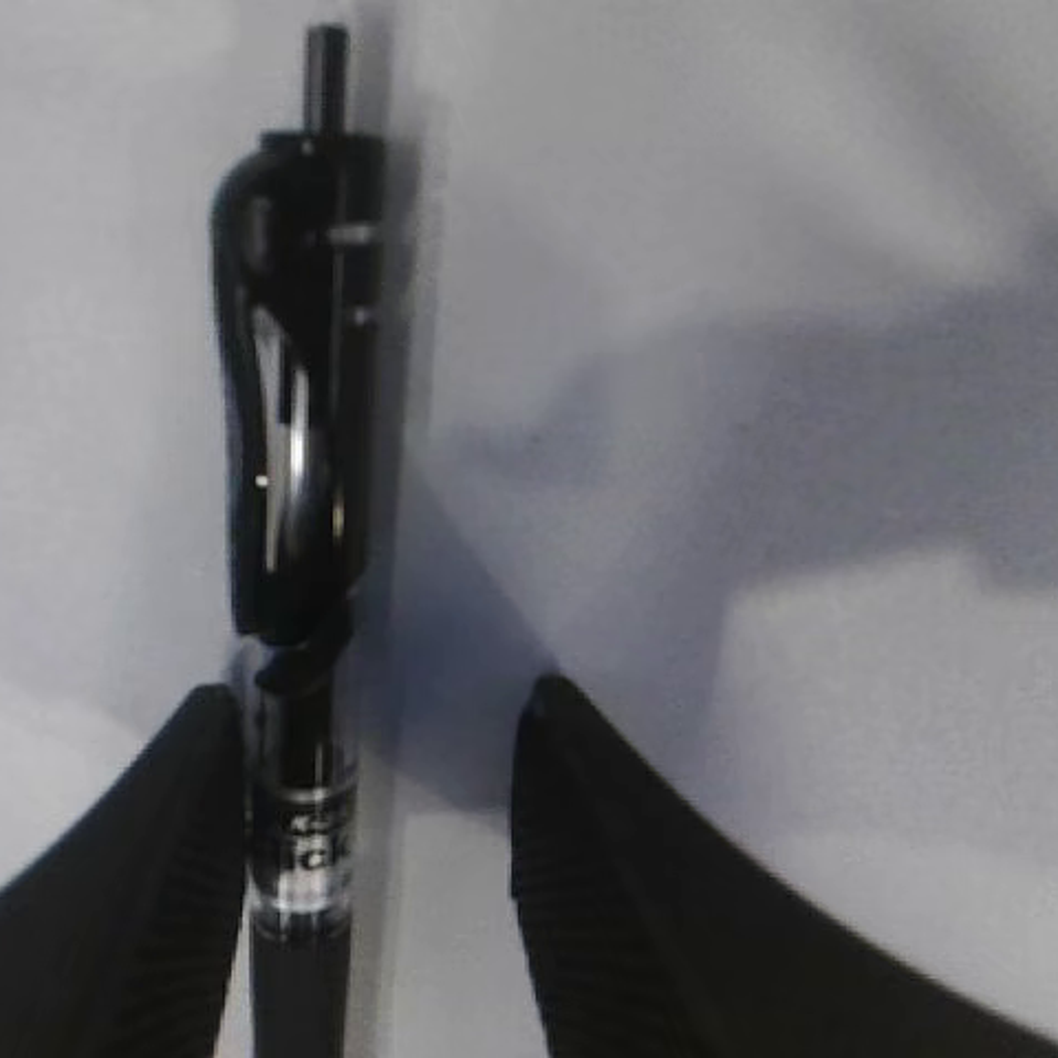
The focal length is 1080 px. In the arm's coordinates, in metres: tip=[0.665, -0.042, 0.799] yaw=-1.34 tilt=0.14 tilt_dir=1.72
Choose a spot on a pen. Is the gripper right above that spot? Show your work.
Pen: at (303, 554)
Where the gripper would land: (375, 714)
Offset right in the picture ≈ -0.006 m
Offset up in the picture ≈ 0.025 m
Picture right, in the arm's axes = (cos(yaw), sin(yaw)) = (cos(-1.34), sin(-1.34)) = (0.229, -0.973)
Picture up, in the arm's axes = (-sin(yaw), cos(yaw)) = (0.973, 0.229)
Move = offset right * picture right + offset up * picture up = -0.006 * (0.229, -0.973) + 0.025 * (0.973, 0.229) = (0.023, 0.012) m
Target = tip + move = (0.665, -0.042) + (0.023, 0.012) = (0.688, -0.030) m
Length of the move = sqrt(0.023^2 + 0.012^2) = 0.026 m
Lined up (within 0.02 m)? 0.026 >= 0.02, so no
